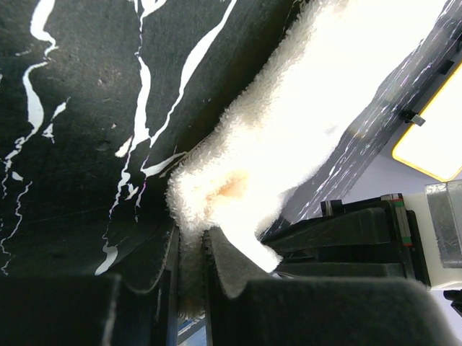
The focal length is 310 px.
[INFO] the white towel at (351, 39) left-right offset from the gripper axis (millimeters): 63 to the right
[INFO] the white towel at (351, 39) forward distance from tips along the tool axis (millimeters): 39
